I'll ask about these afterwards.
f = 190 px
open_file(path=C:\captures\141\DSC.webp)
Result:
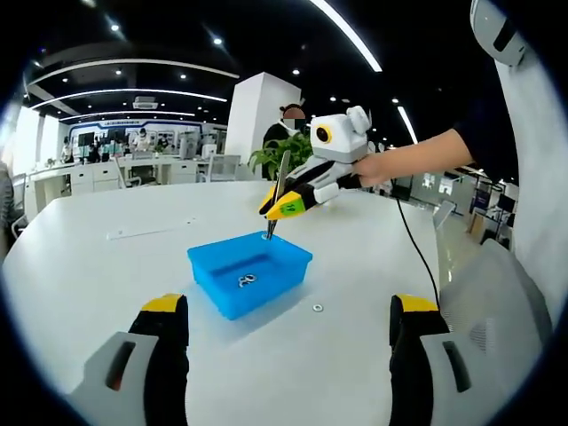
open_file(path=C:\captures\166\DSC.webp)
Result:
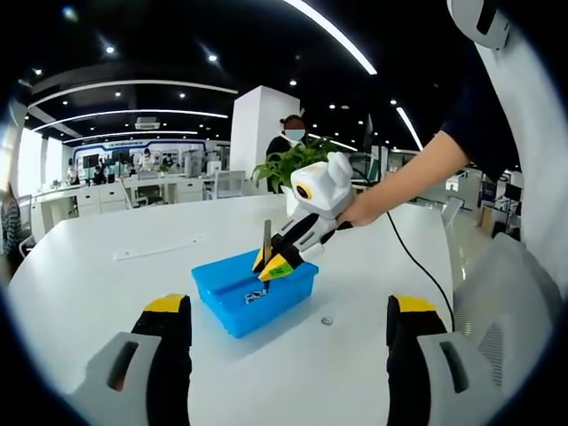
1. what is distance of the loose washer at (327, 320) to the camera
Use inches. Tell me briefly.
Roughly 9.2 inches from the viewpoint.
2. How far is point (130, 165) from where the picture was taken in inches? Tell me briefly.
171.0 inches, roughly.
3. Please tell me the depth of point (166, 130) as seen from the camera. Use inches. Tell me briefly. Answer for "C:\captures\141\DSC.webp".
Close to 186.2 inches.
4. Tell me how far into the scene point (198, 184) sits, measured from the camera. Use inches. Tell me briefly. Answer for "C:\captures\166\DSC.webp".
Around 97.5 inches.
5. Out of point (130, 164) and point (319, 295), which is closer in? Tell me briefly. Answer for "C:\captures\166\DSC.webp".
Point (319, 295), I think.
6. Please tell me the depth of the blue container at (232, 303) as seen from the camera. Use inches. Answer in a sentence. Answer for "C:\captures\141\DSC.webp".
The blue container at (232, 303) sits about 7.5 inches away.
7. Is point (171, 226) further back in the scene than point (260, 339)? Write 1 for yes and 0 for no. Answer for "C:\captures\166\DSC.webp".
1
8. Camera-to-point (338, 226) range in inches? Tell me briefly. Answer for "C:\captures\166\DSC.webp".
Roughly 10.5 inches from the viewpoint.
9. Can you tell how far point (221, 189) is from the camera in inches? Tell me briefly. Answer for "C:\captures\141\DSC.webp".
Depth: 36.7 inches.
